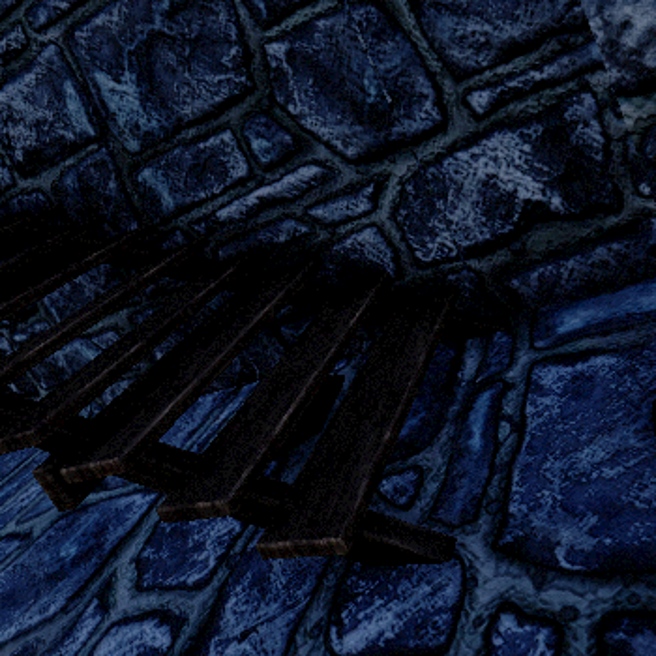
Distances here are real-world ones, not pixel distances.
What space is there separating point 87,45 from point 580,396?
3.18m

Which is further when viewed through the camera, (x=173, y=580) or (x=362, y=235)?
(x=362, y=235)

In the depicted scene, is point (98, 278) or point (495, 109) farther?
point (98, 278)

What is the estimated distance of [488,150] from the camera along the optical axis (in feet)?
9.07

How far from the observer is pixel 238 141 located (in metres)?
3.26

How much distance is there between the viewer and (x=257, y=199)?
134 inches

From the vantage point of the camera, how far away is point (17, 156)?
3956mm

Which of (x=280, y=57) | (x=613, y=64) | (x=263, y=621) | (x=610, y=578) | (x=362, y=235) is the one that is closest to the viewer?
(x=613, y=64)

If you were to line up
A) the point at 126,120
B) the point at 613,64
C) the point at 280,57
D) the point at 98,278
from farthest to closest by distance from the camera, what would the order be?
the point at 98,278, the point at 126,120, the point at 280,57, the point at 613,64

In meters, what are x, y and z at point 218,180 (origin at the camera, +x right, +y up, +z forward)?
(-0.64, 0.88, 3.44)

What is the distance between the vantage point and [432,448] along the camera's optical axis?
8.17 feet

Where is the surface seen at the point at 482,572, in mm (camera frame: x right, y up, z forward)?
(457, -700, 1843)

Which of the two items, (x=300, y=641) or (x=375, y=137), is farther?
(x=375, y=137)

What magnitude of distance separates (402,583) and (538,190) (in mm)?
1828

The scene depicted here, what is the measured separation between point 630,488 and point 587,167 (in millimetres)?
1479

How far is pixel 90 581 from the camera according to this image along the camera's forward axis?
2.91 metres

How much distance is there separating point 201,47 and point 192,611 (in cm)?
262

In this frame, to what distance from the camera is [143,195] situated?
3715 mm

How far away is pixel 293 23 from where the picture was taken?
2.81 meters

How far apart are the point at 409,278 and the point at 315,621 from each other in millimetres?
1813

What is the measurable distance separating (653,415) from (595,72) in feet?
4.67

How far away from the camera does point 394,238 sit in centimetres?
320

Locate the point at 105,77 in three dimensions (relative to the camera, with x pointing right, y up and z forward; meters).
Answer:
(-1.29, 1.47, 3.38)
